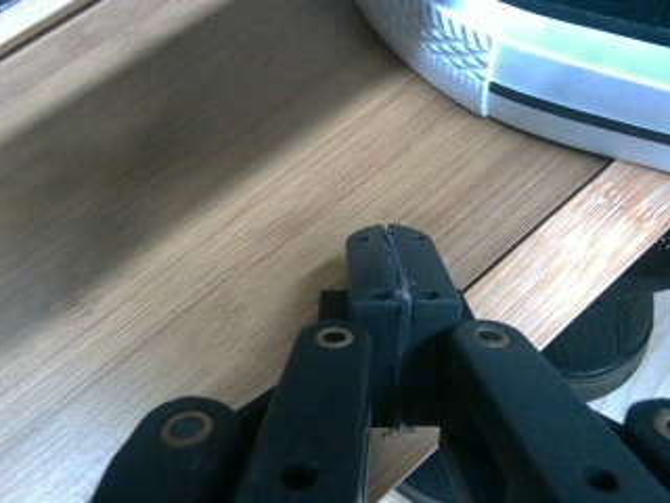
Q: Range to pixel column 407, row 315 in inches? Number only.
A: 3.0
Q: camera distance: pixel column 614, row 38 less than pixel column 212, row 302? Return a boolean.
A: True
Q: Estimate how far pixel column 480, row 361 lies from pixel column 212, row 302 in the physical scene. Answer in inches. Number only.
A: 3.0
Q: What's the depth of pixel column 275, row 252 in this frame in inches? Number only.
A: 4.8
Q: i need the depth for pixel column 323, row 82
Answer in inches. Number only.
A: 5.8
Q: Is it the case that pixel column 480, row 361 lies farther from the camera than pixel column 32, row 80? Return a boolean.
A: False
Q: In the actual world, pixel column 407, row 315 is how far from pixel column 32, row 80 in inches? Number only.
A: 6.9
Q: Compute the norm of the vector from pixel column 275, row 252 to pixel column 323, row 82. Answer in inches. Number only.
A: 2.4
